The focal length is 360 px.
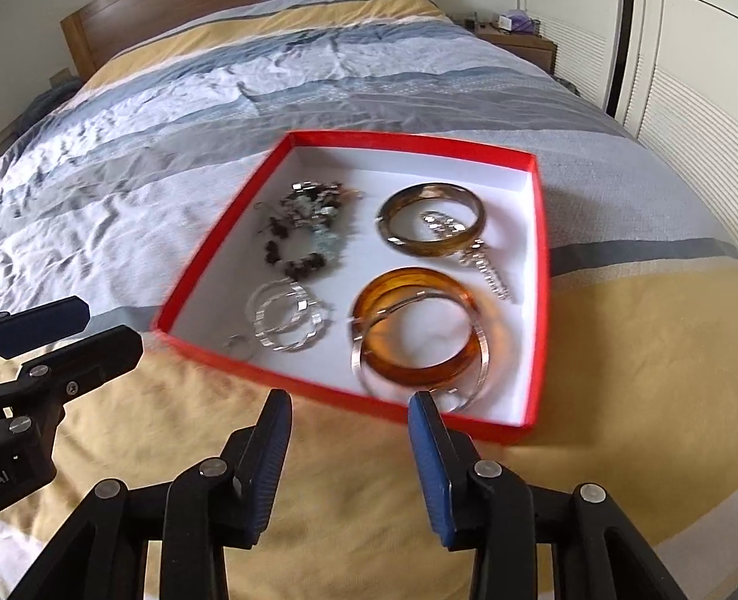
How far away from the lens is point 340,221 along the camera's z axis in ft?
0.859

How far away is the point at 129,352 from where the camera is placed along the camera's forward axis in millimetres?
116

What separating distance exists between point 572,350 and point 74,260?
0.437m

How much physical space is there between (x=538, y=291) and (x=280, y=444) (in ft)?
0.503

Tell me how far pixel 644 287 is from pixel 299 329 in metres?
0.238

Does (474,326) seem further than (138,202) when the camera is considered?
No

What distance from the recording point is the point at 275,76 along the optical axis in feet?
1.833

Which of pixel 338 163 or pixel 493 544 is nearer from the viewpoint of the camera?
pixel 493 544

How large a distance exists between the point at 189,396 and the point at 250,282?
0.087 m

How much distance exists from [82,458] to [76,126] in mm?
998

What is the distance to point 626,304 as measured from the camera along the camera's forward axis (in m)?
0.194

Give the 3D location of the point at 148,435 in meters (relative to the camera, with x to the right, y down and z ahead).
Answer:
(-0.126, 0.078, 0.169)

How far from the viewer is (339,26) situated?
93.5cm

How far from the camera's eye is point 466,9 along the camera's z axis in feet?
4.348

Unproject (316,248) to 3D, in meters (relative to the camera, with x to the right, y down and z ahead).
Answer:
(-0.036, -0.036, 0.248)

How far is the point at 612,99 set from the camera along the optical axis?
983 millimetres

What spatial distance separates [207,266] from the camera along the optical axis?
0.219 m

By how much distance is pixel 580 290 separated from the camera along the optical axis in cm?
20.4

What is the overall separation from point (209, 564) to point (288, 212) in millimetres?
252

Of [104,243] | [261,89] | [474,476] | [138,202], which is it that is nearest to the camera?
[474,476]

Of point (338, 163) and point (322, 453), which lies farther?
point (338, 163)

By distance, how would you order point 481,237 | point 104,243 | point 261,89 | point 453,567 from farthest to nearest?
point 261,89 → point 104,243 → point 481,237 → point 453,567

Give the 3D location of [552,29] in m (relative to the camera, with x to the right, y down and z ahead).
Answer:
(0.857, -1.235, 1.143)
